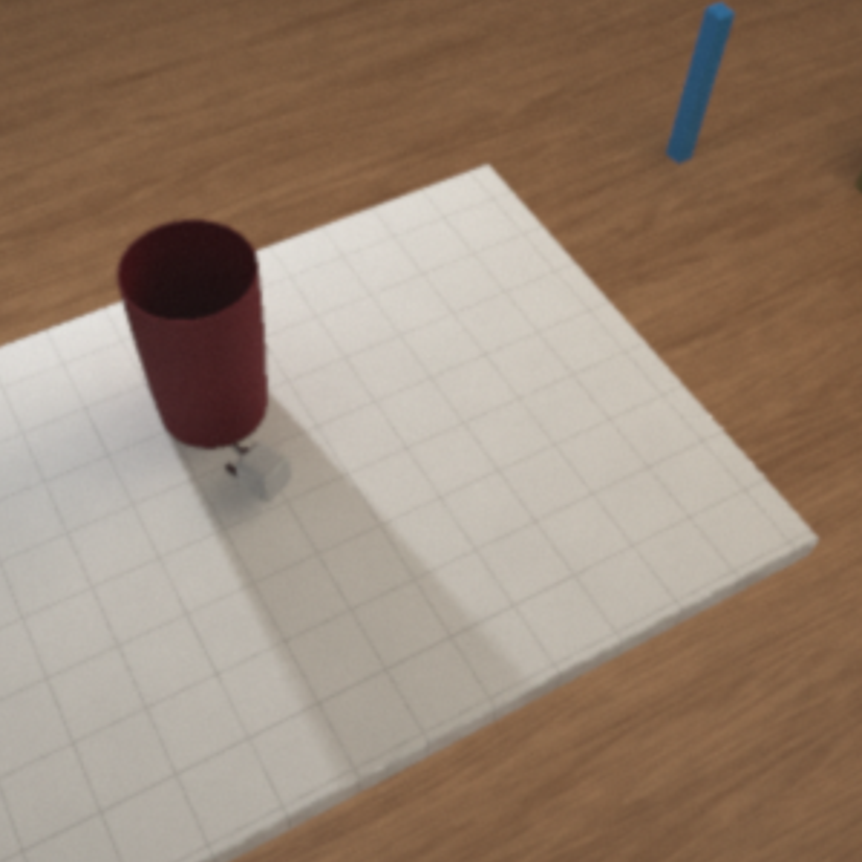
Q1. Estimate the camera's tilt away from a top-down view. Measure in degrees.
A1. ~36 degrees

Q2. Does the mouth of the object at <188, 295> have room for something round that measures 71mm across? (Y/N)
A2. Y

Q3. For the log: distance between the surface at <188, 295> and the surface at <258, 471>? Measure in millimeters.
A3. ~170mm

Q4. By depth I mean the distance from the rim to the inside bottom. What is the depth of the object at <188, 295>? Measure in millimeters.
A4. ~172mm

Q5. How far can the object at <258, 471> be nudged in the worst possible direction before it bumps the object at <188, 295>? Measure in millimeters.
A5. ~13mm

